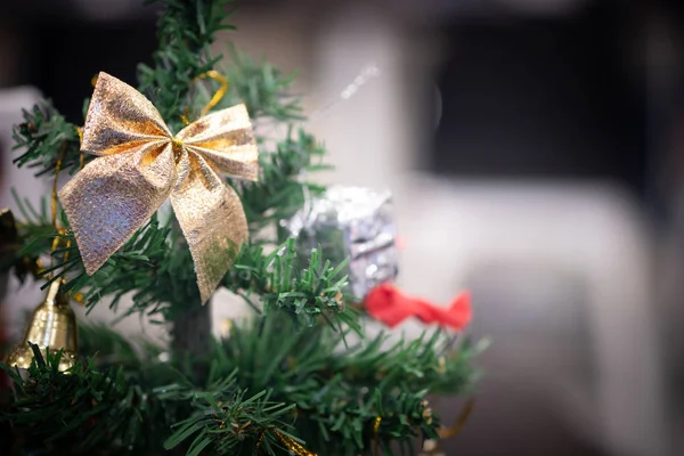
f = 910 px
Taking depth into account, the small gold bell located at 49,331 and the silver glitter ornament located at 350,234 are 100 mm apart.
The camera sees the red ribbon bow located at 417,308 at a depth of 317 mm.
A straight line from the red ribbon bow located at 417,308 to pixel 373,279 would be 21 mm long.
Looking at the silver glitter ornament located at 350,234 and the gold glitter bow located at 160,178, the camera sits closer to the gold glitter bow.
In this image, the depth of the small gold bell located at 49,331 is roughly 271 mm.
